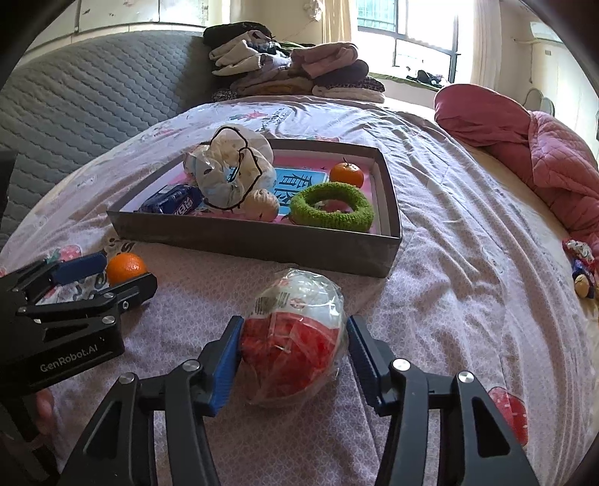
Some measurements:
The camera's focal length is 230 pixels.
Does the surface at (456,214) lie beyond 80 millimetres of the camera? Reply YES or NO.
YES.
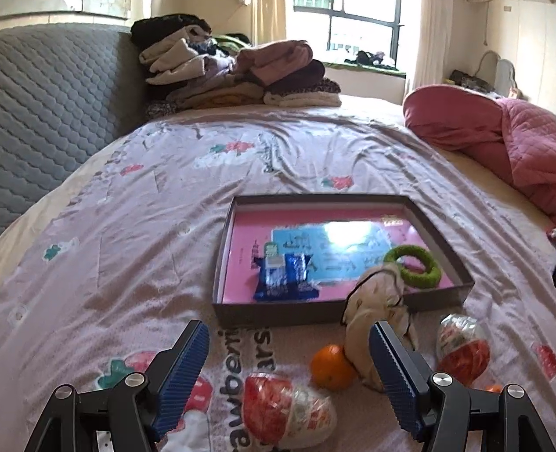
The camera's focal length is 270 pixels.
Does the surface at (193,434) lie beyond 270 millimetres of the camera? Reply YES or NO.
NO.
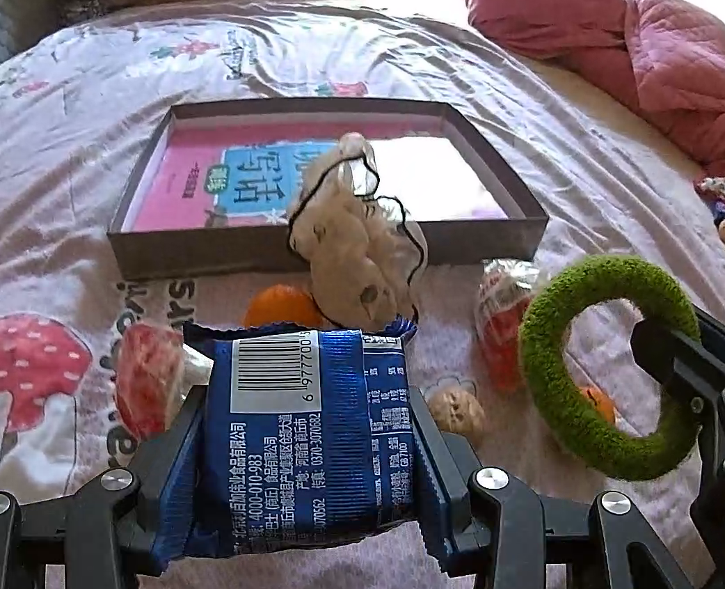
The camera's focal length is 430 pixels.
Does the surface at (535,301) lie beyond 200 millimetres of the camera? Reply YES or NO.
NO.
